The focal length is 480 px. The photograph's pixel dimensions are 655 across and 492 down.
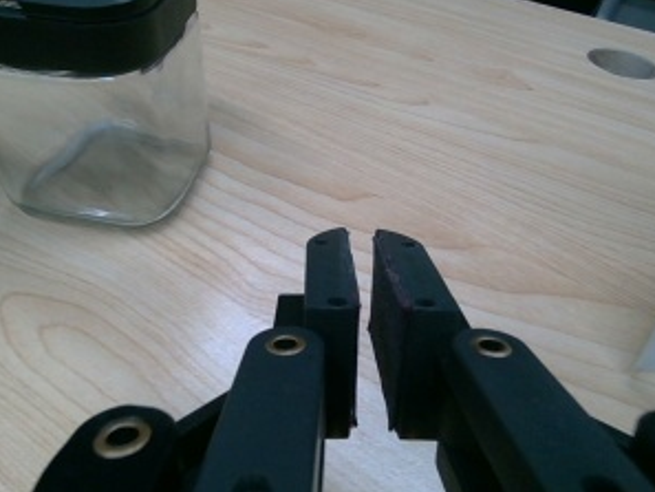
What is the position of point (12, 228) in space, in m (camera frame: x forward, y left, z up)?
(0.186, 0.124, 0.007)

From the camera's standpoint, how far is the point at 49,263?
0.174m

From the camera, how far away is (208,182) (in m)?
0.215

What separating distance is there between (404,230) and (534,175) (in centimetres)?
8.4

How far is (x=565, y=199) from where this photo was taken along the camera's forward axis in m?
0.227

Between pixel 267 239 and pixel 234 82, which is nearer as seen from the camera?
pixel 267 239

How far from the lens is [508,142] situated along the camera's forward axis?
25.8 cm

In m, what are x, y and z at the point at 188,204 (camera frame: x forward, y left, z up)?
(0.203, 0.059, 0.018)

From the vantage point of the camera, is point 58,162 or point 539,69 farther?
point 539,69

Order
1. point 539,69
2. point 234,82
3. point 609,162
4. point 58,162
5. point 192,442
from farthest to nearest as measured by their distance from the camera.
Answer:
point 539,69
point 234,82
point 609,162
point 58,162
point 192,442

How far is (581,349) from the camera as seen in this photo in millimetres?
166

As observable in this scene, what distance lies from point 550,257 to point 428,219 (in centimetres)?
5.1

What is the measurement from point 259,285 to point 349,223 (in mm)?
50

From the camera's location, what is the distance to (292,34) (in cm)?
33.8

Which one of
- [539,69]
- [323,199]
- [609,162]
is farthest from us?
[539,69]

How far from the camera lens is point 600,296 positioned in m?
0.185

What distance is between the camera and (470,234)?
8.00 inches

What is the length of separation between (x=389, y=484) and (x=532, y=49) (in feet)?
1.089

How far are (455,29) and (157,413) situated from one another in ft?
1.232

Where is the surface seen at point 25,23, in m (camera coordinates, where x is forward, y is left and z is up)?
(0.130, 0.083, 0.061)

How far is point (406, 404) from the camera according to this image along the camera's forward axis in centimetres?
7.9

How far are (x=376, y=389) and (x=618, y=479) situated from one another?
103mm
